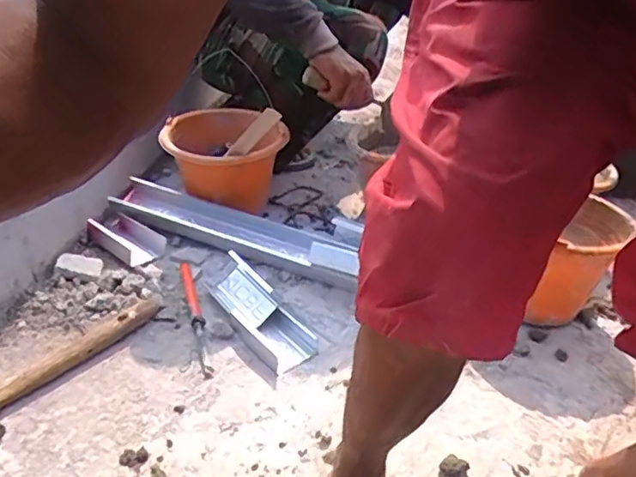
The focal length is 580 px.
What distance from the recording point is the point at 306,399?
0.81 metres

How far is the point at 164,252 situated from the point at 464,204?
2.740ft

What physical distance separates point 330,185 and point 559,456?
2.573 ft

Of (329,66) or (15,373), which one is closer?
(15,373)

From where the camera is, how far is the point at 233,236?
1.11m

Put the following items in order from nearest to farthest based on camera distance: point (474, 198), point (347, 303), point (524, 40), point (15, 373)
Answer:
1. point (474, 198)
2. point (524, 40)
3. point (15, 373)
4. point (347, 303)

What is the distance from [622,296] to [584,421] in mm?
334

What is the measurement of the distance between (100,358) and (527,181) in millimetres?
707

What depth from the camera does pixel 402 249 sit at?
0.34 meters

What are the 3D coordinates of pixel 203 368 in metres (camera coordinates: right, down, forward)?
(-0.166, 0.189, 0.849)

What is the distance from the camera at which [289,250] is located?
108.3cm

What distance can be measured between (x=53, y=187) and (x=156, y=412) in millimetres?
586

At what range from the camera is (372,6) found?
60.04 inches

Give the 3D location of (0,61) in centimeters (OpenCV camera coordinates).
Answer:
(-12.4, -6.9, 22.8)

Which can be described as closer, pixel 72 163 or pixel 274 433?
pixel 72 163

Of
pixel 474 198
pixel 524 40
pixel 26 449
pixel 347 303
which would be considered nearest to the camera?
pixel 474 198

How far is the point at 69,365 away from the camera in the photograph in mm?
822

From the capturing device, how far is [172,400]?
0.80 metres

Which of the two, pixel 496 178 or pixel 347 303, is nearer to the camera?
pixel 496 178

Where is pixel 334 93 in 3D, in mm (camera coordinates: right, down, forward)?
(29, -261, 1046)

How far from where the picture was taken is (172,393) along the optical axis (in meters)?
0.81

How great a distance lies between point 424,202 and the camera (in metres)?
0.34

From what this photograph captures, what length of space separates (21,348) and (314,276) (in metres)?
0.47
